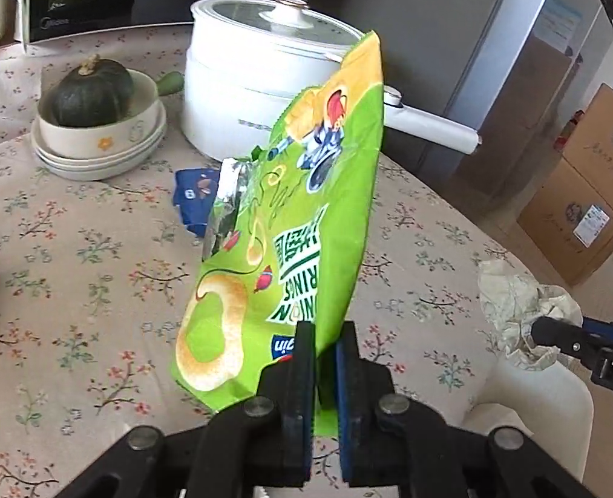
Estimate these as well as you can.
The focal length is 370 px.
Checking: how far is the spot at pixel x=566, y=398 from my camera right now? Estimated at 42.8 cm.
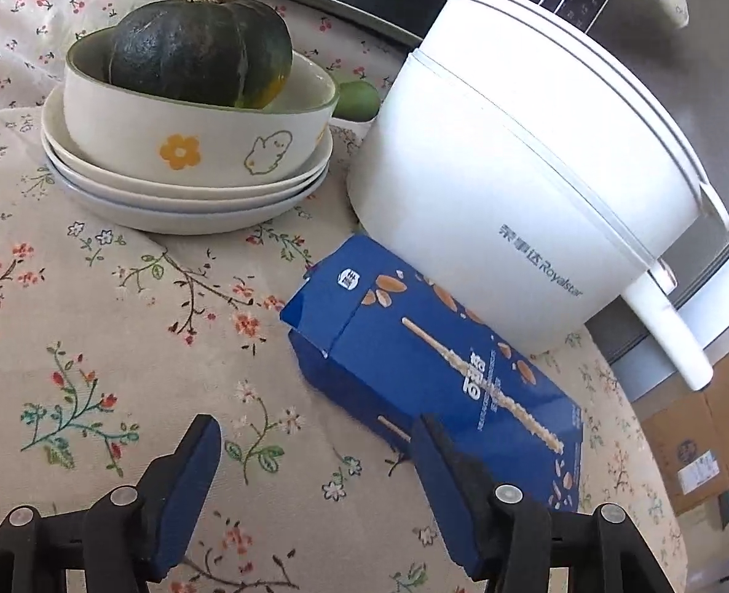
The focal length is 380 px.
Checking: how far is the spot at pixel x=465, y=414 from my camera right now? Estimated at 15.4 cm.
